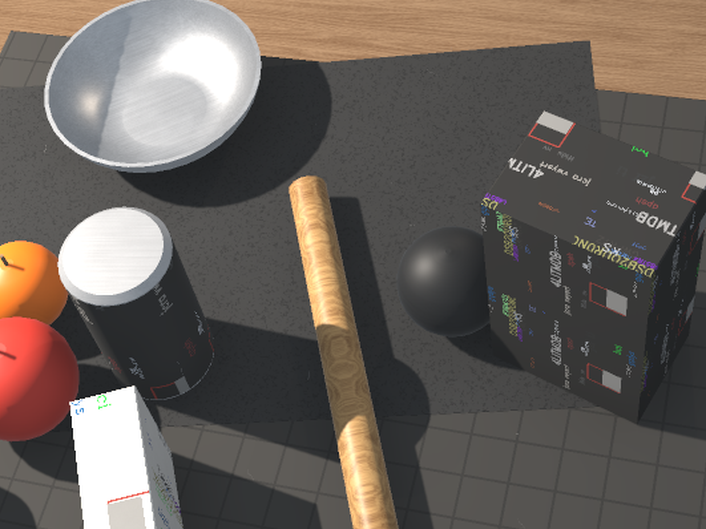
1. Give me the range from the camera to the box seen at (x=593, y=262). In centimeters, please. Tell me briefly.
70.1 cm, roughly.
2. Please tell me the depth of the can seen at (x=137, y=302) as seen from the camera. In centimeters, please. Tell me briefly.
76.9 cm.
3. What is the depth value of the bowl seen at (x=153, y=83)? In centimeters, please. Tell me briefly.
Somewhere near 100.2 cm.
4. Give me the range from the camera to the spot at (x=148, y=7). In centimeters, please. Tell me briefly.
Approximately 99.9 cm.
5. depth from camera for the spot at (x=224, y=201)
In centimeters, please. Tell me briefly.
Maybe 94.2 cm.
6. Range to the spot at (x=608, y=294)? In centimeters, please. Tell me briefly.
Approximately 71.7 cm.
